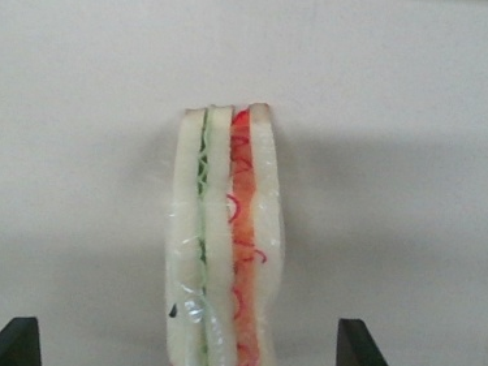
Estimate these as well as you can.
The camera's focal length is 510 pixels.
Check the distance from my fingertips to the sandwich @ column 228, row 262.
6.5 cm
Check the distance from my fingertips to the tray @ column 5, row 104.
17.2 cm
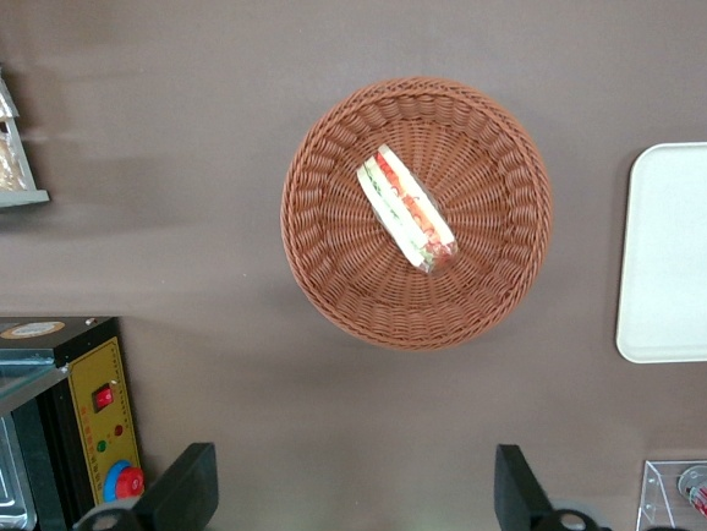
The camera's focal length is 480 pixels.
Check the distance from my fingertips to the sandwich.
33.9 cm
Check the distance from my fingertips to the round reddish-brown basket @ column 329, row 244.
42.2 cm
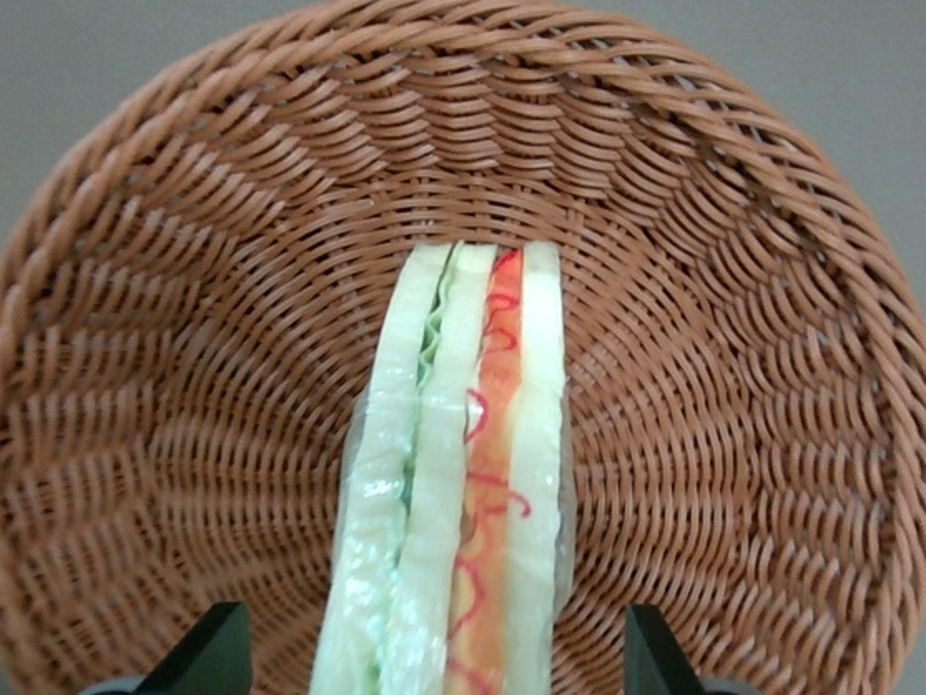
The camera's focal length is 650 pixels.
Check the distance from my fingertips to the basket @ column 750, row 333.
13.5 cm
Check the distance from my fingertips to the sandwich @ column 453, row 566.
3.0 cm
